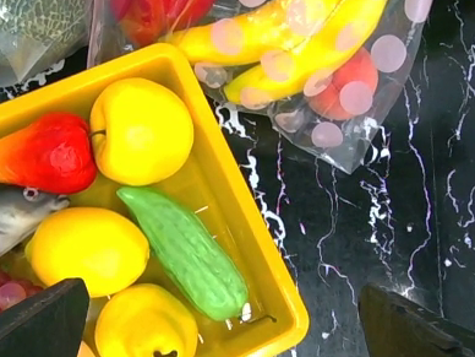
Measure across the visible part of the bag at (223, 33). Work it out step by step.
True size: about 23.1 cm
Edge pixels: (105, 20), (414, 54)
Apparent size = sqrt((414 - 105)^2 + (54 - 20)^2) = 311 px
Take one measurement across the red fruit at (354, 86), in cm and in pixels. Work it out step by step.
True size: about 5.3 cm
Edge pixels: (323, 116), (374, 67)
Apparent size = sqrt((374 - 323)^2 + (116 - 67)^2) = 71 px
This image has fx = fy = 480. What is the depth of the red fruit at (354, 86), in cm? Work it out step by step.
Distance from the camera = focal length * true size / apparent size = 480 * 5.3 / 71 = 35.8 cm
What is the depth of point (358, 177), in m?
0.438
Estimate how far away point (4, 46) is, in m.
0.307
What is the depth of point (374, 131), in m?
0.442
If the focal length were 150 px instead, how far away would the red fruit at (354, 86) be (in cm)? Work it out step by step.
Distance from the camera = focal length * true size / apparent size = 150 * 5.3 / 71 = 11.2 cm
